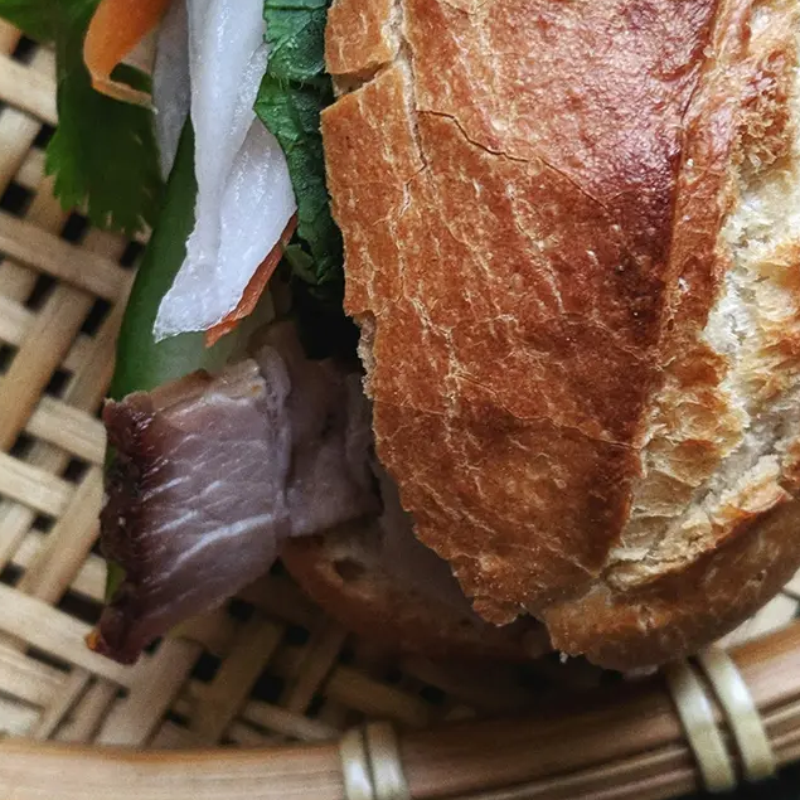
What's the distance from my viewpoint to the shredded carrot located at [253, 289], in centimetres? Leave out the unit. 21.7
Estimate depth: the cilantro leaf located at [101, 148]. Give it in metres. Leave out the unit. 0.244
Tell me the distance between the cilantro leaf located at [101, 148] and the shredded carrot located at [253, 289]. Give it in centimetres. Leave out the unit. 4.2
